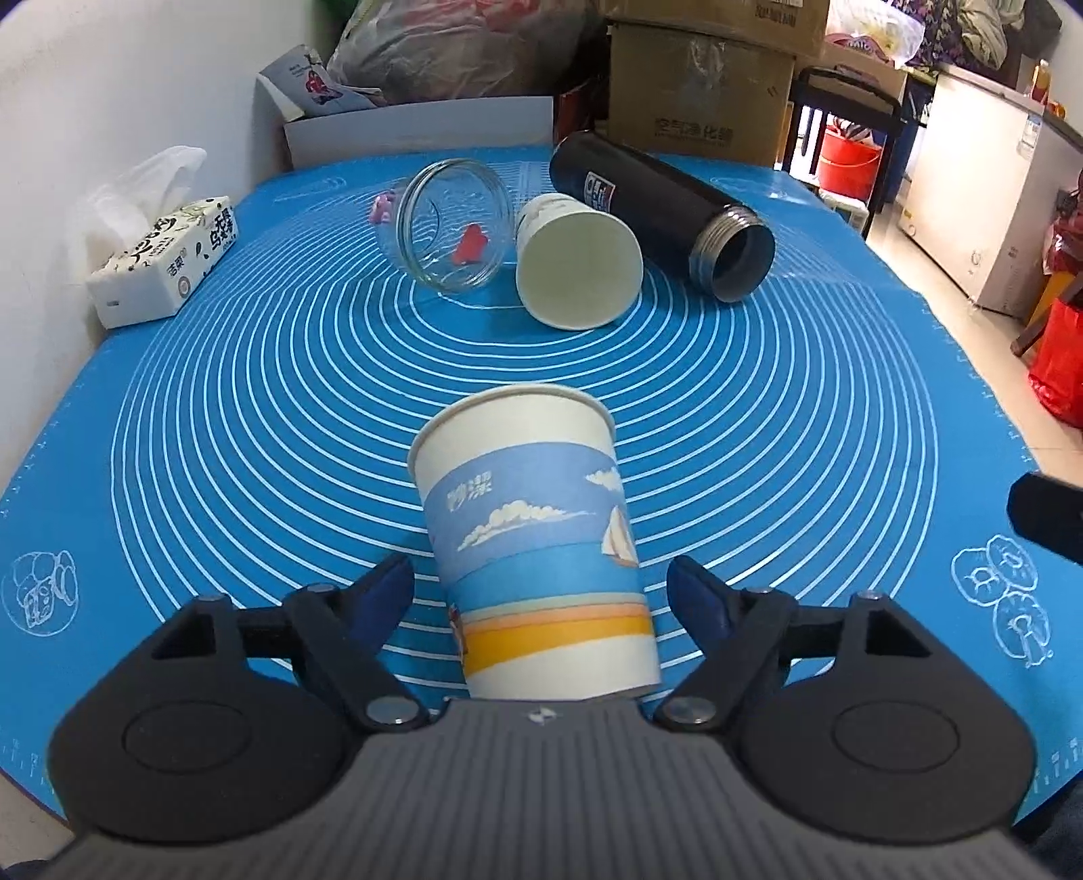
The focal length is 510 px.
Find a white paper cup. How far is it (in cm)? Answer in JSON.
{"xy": [516, 478], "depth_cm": 12.8}
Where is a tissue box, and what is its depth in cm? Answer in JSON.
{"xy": [144, 282], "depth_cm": 27.3}
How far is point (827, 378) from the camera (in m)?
0.253
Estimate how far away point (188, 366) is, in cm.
26.0
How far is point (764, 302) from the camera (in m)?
0.304
